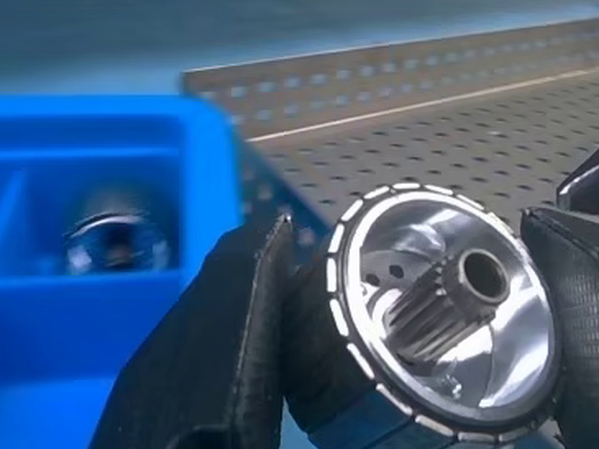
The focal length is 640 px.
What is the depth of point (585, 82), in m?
0.440
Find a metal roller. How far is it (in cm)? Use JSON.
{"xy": [422, 338], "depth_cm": 8.2}
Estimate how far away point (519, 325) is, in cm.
8.2
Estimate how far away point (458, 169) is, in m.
0.316
